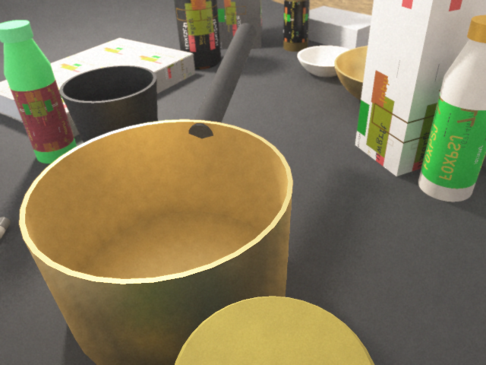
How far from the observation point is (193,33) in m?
0.652

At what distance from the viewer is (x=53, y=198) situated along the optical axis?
0.297 metres

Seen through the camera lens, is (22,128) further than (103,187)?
Yes

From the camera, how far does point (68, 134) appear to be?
0.476m

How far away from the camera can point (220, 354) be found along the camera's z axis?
0.547 feet

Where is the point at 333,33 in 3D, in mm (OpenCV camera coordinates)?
(158, -259, 737)

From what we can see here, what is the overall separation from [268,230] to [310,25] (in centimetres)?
62.9

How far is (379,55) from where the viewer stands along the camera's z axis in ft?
1.322

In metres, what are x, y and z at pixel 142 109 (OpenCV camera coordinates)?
(-0.092, -0.066, 0.388)

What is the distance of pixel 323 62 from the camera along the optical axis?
677 mm

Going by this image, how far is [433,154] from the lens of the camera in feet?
1.254

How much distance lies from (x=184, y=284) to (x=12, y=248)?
9.12 inches

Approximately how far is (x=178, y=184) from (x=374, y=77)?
0.715 ft

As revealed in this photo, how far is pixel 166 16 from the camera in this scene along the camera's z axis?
3.180 ft

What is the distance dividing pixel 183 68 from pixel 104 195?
357mm

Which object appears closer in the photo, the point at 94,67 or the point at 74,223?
the point at 74,223

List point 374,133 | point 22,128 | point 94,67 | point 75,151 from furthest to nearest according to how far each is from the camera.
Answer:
point 94,67
point 22,128
point 374,133
point 75,151
